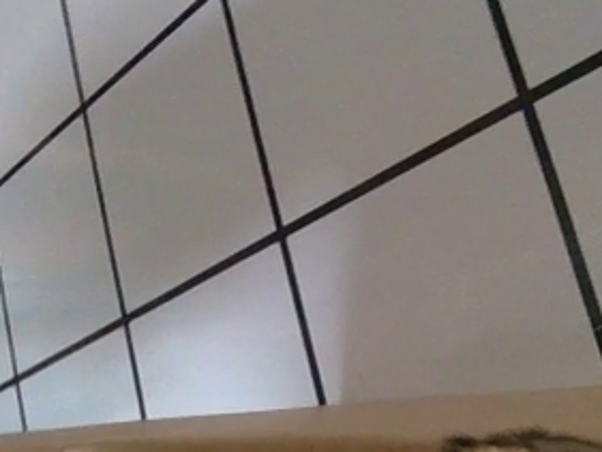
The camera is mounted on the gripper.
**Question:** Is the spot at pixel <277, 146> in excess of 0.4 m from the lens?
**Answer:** No.

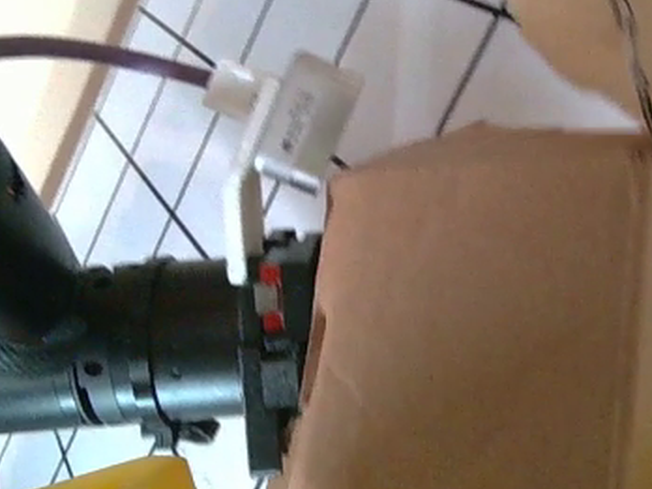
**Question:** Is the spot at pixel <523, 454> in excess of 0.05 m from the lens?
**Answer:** Yes.

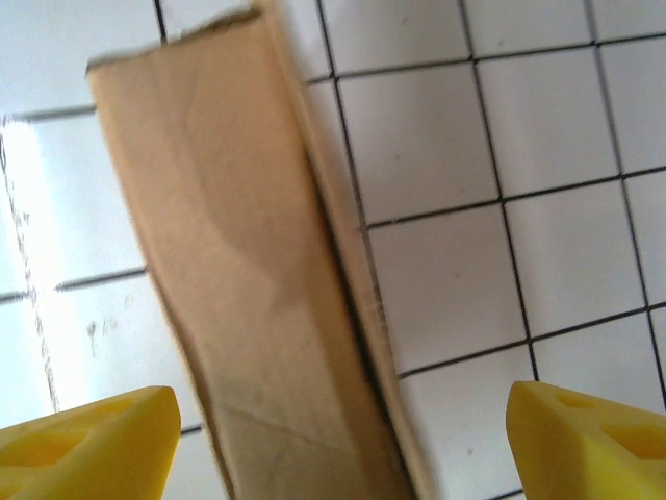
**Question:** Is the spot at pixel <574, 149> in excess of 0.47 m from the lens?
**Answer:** No.

